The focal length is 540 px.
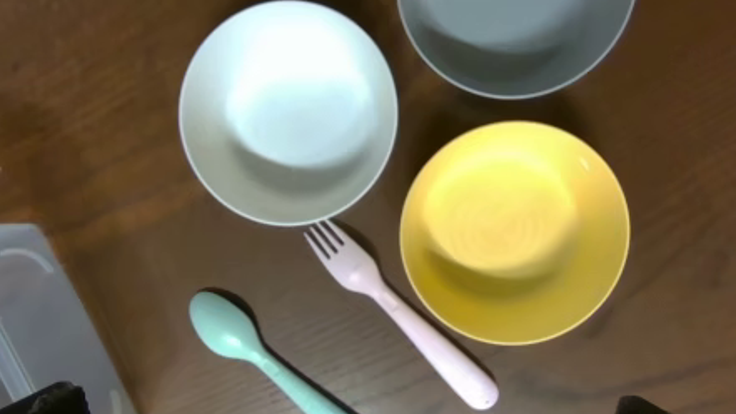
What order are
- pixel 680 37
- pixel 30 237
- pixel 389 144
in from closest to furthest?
pixel 389 144 → pixel 680 37 → pixel 30 237

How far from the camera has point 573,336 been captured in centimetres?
33.5

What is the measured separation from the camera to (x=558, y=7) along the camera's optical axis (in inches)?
12.77

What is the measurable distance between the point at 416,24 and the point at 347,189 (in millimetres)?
101

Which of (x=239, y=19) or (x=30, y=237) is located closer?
(x=239, y=19)

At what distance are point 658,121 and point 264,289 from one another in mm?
259

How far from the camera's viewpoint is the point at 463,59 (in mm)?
326

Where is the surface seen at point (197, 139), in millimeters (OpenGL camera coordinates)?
(-97, 38, -306)

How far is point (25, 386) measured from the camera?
25.9 cm

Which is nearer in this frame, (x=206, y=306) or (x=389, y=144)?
(x=389, y=144)

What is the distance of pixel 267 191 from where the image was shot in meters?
0.33

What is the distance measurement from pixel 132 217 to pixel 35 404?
0.29 metres

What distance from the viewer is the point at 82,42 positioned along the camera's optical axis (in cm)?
34.4

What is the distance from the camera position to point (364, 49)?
11.87 inches

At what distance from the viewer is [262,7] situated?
0.29 meters

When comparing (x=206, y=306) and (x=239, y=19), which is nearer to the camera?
(x=239, y=19)

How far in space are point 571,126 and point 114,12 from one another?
292mm

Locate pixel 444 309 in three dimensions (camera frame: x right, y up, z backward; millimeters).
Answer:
(43, -58, -303)

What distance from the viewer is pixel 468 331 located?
0.30 m

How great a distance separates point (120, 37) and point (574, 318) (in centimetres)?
32.1

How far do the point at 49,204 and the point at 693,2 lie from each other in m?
0.41

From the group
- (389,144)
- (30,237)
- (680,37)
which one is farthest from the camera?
(30,237)

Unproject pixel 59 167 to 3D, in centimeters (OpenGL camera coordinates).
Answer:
(-20.5, 2.6, -34.9)
